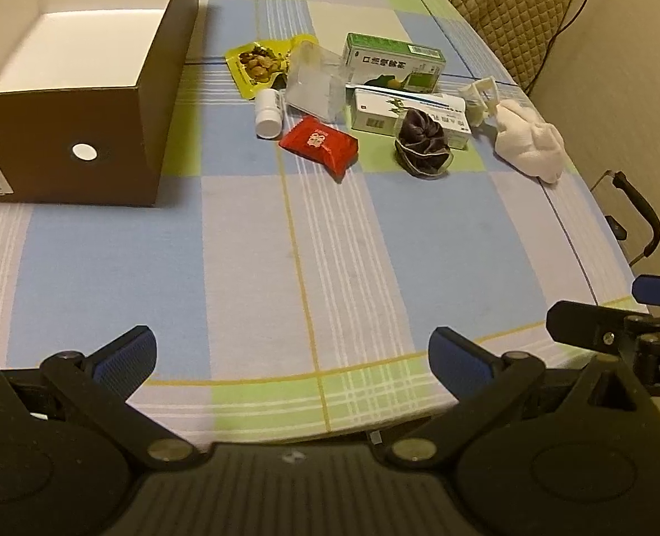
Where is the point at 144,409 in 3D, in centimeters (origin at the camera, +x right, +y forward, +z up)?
(-11.5, 23.7, -9.2)

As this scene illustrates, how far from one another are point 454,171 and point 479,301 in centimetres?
14.7

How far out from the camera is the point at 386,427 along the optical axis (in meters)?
0.274

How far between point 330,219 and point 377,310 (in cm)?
8.6

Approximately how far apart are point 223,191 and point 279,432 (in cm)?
19.3

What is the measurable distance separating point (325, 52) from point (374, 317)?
0.332m

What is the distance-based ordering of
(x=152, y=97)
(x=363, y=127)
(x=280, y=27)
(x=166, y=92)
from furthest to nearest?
(x=280, y=27), (x=363, y=127), (x=166, y=92), (x=152, y=97)

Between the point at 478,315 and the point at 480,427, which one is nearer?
the point at 480,427

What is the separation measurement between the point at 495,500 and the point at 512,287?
1.108 ft

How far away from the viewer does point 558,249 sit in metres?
0.395

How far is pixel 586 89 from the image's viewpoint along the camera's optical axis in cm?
86.0

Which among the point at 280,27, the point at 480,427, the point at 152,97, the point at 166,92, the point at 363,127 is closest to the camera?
the point at 480,427

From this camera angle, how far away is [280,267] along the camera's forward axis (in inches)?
12.26

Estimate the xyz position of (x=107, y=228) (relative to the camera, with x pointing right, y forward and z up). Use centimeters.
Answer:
(-17.0, 28.9, 2.8)

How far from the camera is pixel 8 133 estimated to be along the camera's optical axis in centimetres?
20.9

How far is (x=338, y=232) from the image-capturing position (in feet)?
1.114

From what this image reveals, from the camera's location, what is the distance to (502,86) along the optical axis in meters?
0.534

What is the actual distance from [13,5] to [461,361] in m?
0.578

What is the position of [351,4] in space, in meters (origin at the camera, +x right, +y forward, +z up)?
(0.040, 0.552, 0.402)

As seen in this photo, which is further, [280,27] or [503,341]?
[280,27]

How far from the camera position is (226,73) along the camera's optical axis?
41.1 centimetres

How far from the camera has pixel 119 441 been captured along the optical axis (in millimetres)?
61

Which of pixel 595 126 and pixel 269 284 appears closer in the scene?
pixel 269 284
